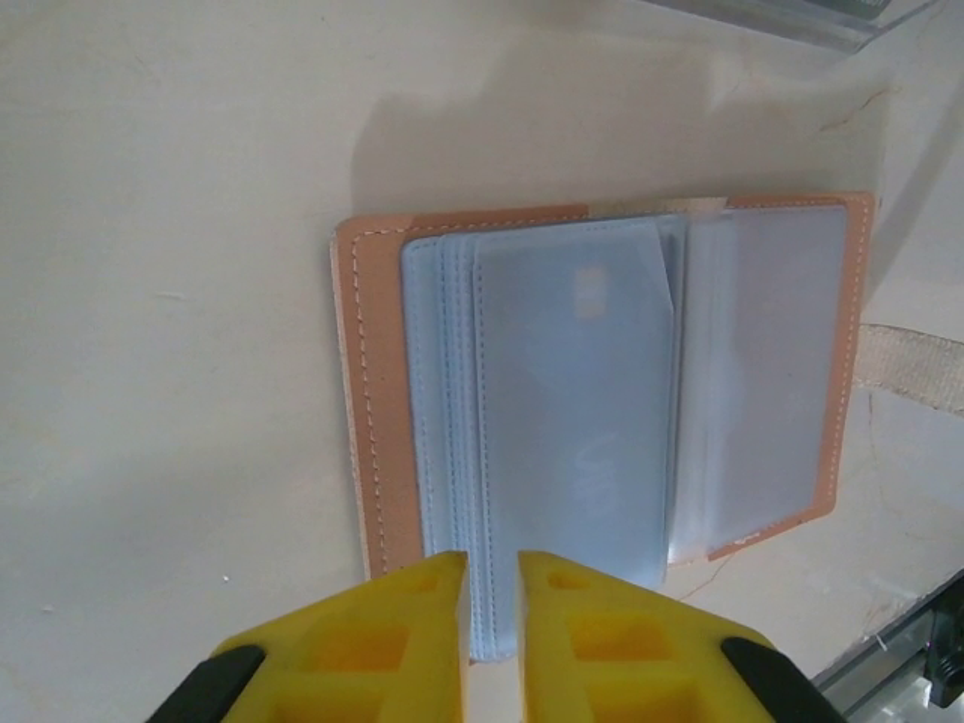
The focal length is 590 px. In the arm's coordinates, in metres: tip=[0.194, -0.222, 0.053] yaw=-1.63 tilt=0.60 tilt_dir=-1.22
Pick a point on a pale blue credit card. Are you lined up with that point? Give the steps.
Pale blue credit card: pixel (580, 407)
Spot straight below the gripper: (407, 503)
Offset right in the image ≈ 0.037 m
Offset up in the image ≈ 0.017 m
Image right, in the arm's axes = (cos(yaw), sin(yaw)) = (cos(-1.63), sin(-1.63)) = (-0.059, -0.998)
Image up, in the arm's axes = (-sin(yaw), cos(yaw)) = (0.998, -0.059)
Move = offset right * image right + offset up * image up = 0.037 * (-0.059, -0.998) + 0.017 * (0.998, -0.059) = (0.015, -0.038) m
Target = tip + move = (0.194, -0.222) + (0.015, -0.038) = (0.209, -0.260) m
Distance to move = sqrt(0.015^2 + (-0.038)^2) = 0.041 m
Lined up (within 0.02 m)? 0.041 >= 0.02, so no
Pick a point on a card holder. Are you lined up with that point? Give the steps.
Card holder: pixel (375, 395)
Spot straight below the gripper: (407, 503)
Offset right in the image ≈ -0.005 m
Offset up in the image ≈ 0.024 m
Image right, in the arm's axes = (cos(yaw), sin(yaw)) = (cos(-1.63), sin(-1.63)) = (-0.059, -0.998)
Image up, in the arm's axes = (-sin(yaw), cos(yaw)) = (0.998, -0.059)
Move = offset right * image right + offset up * image up = -0.005 * (-0.059, -0.998) + 0.024 * (0.998, -0.059) = (0.024, 0.004) m
Target = tip + move = (0.194, -0.222) + (0.024, 0.004) = (0.218, -0.218) m
Distance to move = sqrt(0.024^2 + 0.004^2) = 0.024 m
Lined up (within 0.02 m)? 0.024 >= 0.02, so no
